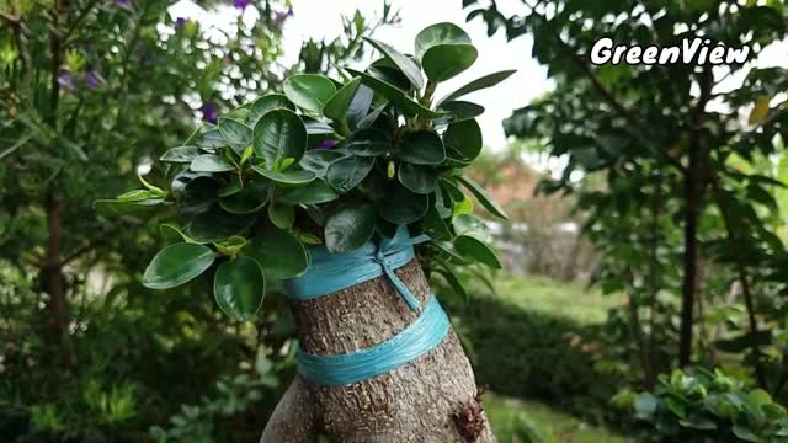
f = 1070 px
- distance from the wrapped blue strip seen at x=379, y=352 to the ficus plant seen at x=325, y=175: 0.147 meters
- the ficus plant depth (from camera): 0.815 meters
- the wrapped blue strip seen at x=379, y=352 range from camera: 0.845 meters
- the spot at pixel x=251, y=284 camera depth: 0.776 meters
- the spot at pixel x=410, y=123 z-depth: 0.847 meters
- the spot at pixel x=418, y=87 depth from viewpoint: 0.830 meters
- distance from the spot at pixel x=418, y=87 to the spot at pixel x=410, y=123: 0.032 meters
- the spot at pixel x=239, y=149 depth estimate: 0.804 meters
